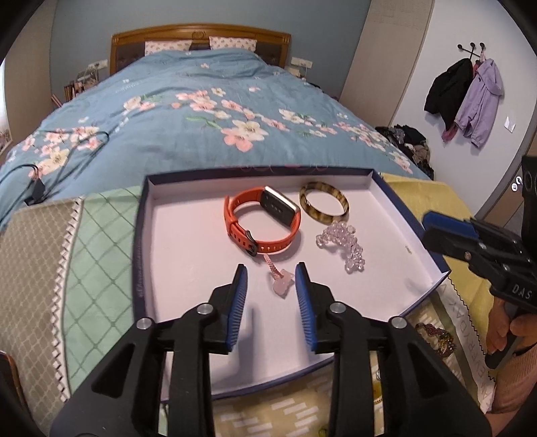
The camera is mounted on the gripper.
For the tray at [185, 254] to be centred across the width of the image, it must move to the right.
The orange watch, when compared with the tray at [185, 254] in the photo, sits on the right.
